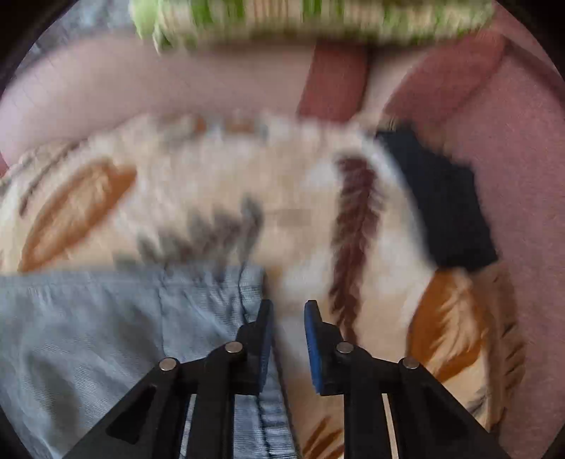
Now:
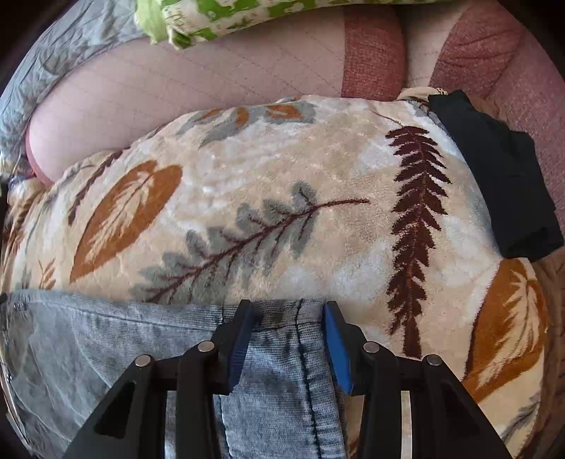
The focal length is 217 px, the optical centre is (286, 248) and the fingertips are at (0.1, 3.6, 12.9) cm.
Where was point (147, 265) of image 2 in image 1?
[97, 263]
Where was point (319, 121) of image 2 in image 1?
[272, 139]
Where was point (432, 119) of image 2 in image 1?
[377, 147]
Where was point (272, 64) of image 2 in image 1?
[239, 79]
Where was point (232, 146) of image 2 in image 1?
[187, 152]
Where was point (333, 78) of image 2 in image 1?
[291, 98]
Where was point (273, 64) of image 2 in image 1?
[239, 79]
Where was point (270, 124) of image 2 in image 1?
[225, 135]
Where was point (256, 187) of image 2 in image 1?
[207, 195]
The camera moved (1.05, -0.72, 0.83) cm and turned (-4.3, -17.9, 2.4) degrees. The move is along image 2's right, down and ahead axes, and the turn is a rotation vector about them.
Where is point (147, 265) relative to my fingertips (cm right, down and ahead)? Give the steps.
Same point in image 1: (97, 263)
Lens distortion: too large to triangulate
Estimated depth ≈ 14.7 cm
Right of the camera ≈ -11.1 cm
Down from the camera ≈ 1.3 cm
Offset = (right, down, depth) - fingertips = (-11.1, 1.3, 14.7) - (0.1, 3.6, 12.9) = (-11.2, -2.3, 1.8) cm
Between the fingers? no
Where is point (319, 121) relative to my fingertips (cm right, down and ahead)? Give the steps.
Same point in image 1: (272, 139)
Lens distortion: too large to triangulate
Estimated depth ≈ 19.5 cm
Right of the camera ≈ 3.4 cm
Down from the camera ≈ -13.1 cm
Offset = (right, down, depth) - fingertips = (3.4, -13.1, 19.5) - (0.1, 3.6, 12.9) = (3.3, -16.7, 6.6) cm
Between the fingers? no
